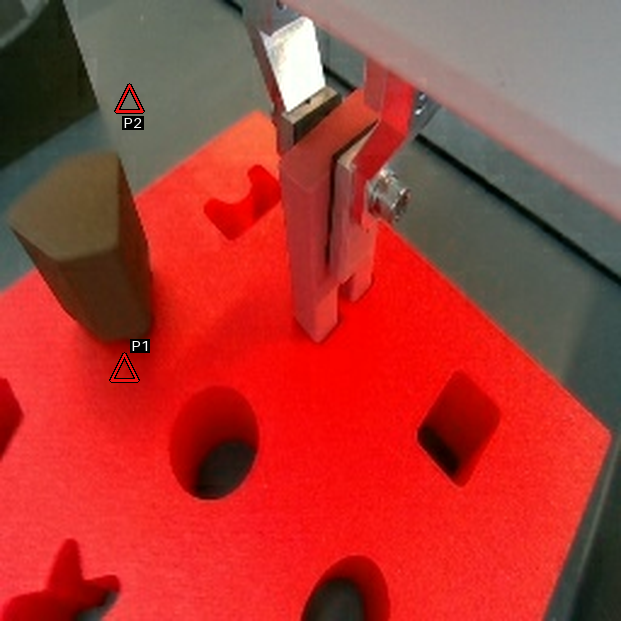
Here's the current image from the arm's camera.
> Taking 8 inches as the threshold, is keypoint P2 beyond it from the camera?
Yes
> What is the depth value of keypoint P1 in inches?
It's about 6.4 inches away.
